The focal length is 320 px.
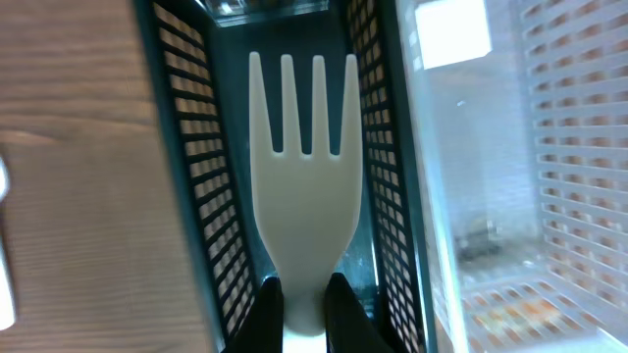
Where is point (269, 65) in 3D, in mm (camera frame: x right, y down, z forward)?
(-35, -84, 238)

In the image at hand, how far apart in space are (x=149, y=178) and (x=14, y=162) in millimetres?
104

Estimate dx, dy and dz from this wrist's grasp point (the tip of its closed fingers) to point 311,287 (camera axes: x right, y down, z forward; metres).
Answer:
(0.000, -0.002, -0.004)

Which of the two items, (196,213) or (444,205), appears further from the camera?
(444,205)

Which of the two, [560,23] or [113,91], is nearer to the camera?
[560,23]

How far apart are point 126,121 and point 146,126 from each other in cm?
1.6

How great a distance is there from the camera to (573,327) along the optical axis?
0.212 meters

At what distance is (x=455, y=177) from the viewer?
0.255 m

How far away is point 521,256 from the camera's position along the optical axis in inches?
10.55

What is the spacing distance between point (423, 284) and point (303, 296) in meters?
0.112

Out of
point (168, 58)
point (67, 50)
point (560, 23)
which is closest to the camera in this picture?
point (168, 58)

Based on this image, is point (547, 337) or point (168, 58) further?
point (547, 337)

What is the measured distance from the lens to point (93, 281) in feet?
0.858

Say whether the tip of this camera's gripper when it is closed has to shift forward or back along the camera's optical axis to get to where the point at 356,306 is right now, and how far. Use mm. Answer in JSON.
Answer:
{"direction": "back", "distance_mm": 24}

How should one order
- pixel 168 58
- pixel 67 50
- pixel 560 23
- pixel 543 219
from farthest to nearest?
pixel 543 219 > pixel 67 50 > pixel 560 23 > pixel 168 58

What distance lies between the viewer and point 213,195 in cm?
20.2

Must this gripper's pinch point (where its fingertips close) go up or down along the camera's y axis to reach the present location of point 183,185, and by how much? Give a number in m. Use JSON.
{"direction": "up", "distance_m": 0.029}

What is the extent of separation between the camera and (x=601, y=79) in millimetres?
186

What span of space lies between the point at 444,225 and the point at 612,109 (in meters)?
0.129

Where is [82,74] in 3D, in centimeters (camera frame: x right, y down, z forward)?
(-17.6, -7.8, 23.8)

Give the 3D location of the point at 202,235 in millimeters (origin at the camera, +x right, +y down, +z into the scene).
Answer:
(-63, 33, 176)

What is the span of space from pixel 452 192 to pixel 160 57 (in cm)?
22.5

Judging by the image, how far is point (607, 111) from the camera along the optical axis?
186 millimetres

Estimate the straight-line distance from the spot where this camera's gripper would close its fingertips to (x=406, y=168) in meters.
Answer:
0.099

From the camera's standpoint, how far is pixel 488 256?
0.266 meters

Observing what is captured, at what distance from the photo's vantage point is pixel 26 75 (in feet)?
0.776

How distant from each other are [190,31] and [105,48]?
0.276 feet
